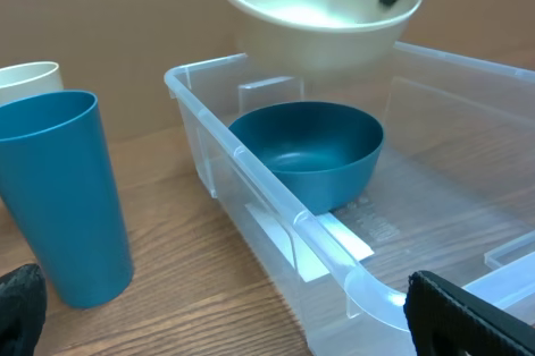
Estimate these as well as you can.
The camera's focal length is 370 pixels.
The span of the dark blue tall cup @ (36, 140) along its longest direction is 17.8 centimetres.
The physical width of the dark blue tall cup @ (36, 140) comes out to 7.6 centimetres.
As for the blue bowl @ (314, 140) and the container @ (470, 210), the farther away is the blue bowl.
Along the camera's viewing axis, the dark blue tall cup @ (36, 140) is 22.9 centimetres out.
